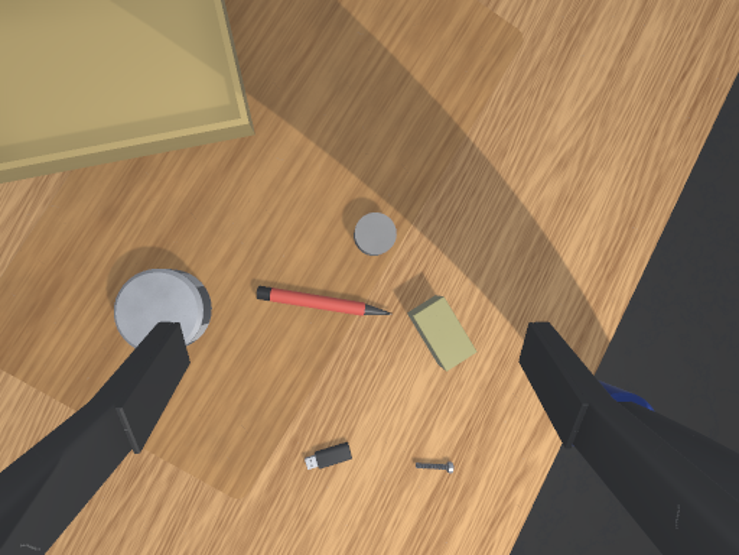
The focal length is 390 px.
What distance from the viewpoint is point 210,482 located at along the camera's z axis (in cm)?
41.7

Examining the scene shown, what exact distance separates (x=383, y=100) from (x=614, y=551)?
1.71 metres

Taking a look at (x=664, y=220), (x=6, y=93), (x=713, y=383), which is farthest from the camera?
(x=713, y=383)

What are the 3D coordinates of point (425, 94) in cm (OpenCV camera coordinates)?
(6.3, -20.7, 44.0)

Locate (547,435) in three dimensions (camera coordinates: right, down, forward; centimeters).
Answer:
(20.7, 18.4, 45.0)

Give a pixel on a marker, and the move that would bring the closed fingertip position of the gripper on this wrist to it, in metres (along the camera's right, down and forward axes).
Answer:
(318, 301), offset (-0.051, 0.006, 0.295)

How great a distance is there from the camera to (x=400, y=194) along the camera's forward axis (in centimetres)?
43.6

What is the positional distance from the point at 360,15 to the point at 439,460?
0.51 metres

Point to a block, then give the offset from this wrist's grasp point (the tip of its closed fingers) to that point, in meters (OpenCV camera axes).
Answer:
(442,333), offset (0.080, 0.038, 0.287)

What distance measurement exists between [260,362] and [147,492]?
0.18m

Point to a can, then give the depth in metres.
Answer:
(162,304), 0.380 metres

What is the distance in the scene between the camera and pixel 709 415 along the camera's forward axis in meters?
1.40

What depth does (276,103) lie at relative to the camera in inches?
16.75

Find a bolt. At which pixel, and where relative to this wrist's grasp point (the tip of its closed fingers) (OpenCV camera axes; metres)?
(436, 466), offset (0.079, 0.190, 0.314)

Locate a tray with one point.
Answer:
(114,81)

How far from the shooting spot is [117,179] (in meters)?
0.41

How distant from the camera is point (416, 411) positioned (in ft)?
1.44

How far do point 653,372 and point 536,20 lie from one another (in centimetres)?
138.5

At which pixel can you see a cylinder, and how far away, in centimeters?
(374,234), 40.9 centimeters

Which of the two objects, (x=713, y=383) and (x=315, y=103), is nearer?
(x=315, y=103)

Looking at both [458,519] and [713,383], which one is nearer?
[458,519]

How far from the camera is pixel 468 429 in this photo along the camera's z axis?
44.2 centimetres

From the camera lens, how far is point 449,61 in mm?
442
